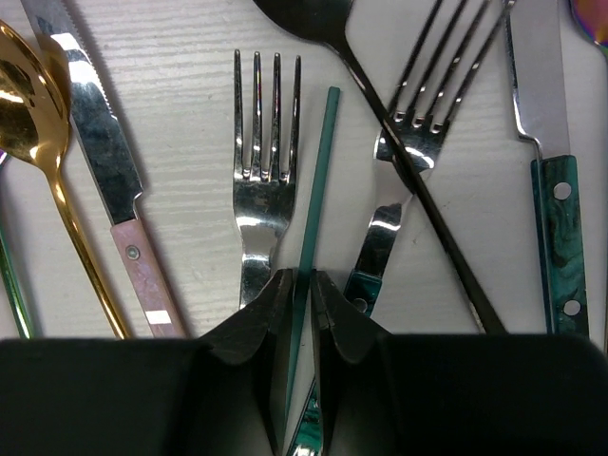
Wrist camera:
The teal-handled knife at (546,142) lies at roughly 13.3 cm from the camera.
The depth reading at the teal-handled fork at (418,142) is 13.6 cm.
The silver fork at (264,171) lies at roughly 14.1 cm from the camera.
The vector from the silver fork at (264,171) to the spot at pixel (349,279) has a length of 5.3 cm.
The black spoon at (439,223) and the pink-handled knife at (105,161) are 12.8 cm apart.
